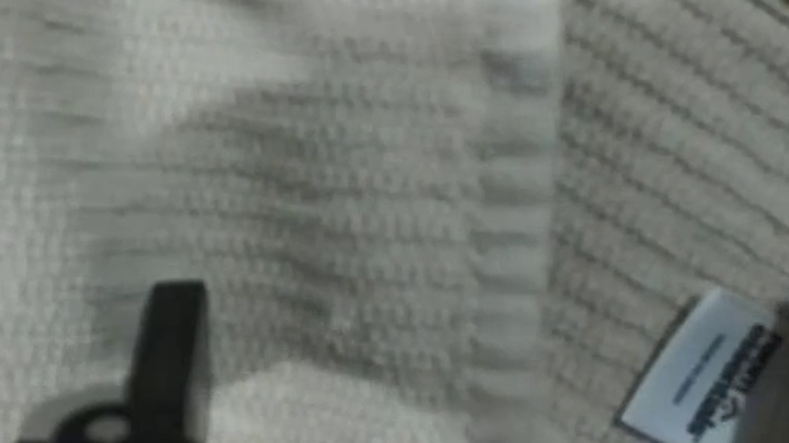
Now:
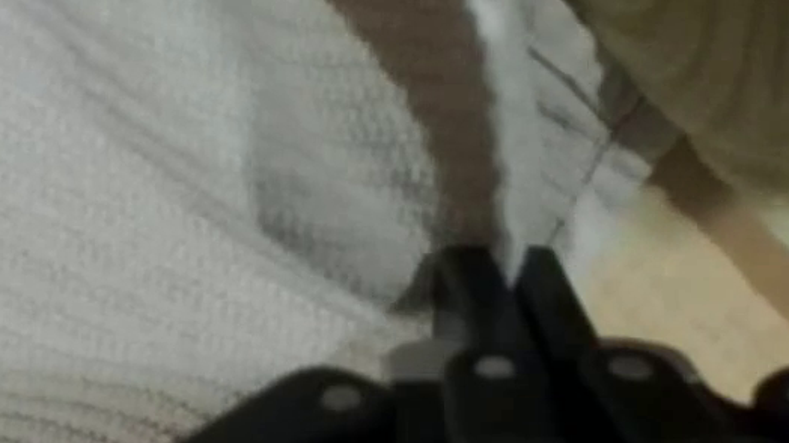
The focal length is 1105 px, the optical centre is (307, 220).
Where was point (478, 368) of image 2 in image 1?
on the gripper
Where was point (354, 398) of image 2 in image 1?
on the gripper
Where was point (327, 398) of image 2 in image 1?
on the gripper
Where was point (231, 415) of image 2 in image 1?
on the gripper
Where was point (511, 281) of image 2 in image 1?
on the gripper
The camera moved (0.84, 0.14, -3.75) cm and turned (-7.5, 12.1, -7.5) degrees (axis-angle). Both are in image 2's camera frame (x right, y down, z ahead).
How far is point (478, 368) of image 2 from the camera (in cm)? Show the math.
In image 1: it moves with the camera, so can't triangulate
Depth ~ 12.8 cm
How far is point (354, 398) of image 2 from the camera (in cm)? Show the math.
In image 1: it moves with the camera, so can't triangulate
Depth ~ 11.8 cm
